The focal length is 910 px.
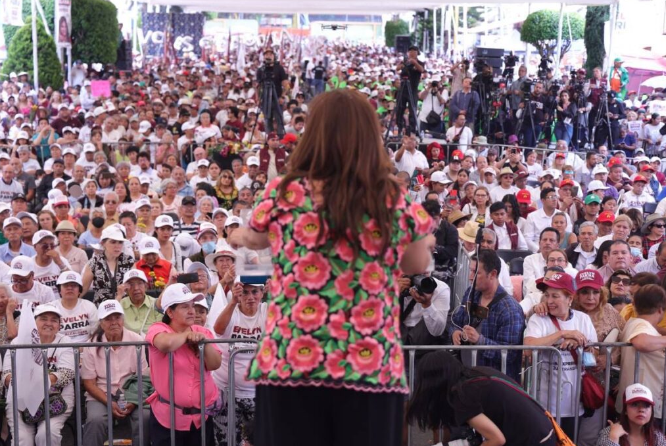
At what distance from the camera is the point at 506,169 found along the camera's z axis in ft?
39.8

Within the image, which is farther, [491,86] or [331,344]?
[491,86]

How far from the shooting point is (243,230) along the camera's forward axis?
8.81 feet

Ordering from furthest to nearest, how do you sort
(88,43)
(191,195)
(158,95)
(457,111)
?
(88,43)
(158,95)
(457,111)
(191,195)

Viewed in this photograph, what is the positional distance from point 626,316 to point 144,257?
13.0 ft

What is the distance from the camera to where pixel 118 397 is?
592 cm

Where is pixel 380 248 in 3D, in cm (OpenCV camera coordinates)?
(13, 7, 257)

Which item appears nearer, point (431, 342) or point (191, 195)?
point (431, 342)

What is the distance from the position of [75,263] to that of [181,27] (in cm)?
4437

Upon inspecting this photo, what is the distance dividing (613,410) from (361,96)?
3.35m

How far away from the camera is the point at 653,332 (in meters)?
5.10

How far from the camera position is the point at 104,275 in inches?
301

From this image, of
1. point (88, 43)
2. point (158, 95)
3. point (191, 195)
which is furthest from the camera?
point (88, 43)

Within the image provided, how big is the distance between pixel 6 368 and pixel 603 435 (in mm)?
3645

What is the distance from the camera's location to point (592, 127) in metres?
18.2

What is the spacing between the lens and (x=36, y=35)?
73.5 ft

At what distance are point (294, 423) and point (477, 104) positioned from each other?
1473 cm

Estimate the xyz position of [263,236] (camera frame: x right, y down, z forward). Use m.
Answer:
(-0.20, 0.04, 2.65)

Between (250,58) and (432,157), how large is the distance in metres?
30.2

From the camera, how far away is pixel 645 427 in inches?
197

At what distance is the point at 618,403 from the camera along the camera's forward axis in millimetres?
5175

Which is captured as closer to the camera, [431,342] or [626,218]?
[431,342]

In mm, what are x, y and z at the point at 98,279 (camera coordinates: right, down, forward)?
(-1958, 472, 7619)
